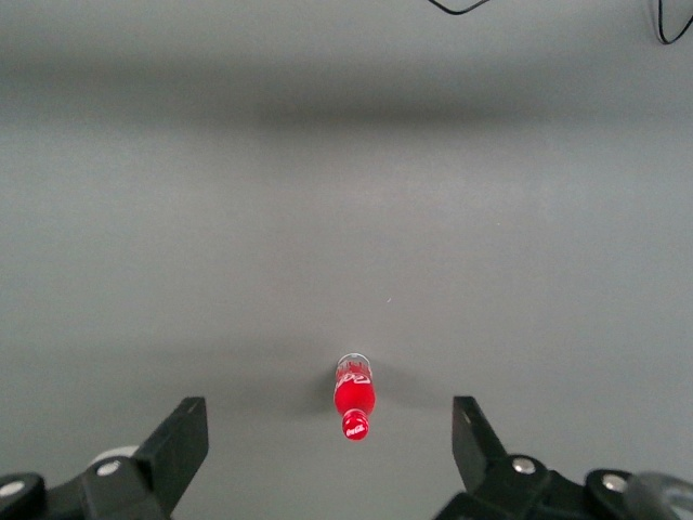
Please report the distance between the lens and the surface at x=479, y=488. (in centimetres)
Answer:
9.4
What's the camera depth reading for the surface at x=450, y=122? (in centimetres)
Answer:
60.7
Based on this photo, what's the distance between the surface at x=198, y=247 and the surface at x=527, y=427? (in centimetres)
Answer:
55.4
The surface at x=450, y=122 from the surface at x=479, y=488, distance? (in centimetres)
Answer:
57.6
